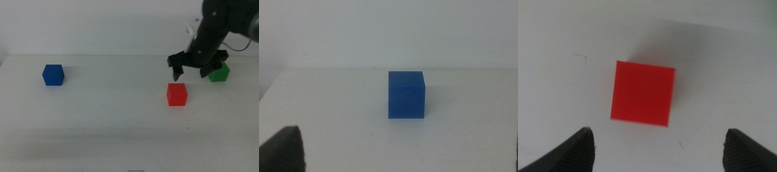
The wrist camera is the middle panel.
(1) What's the range from the camera to the blue cube @ (408, 95)? I need it in cm. Just the number.
Solution: 47.9
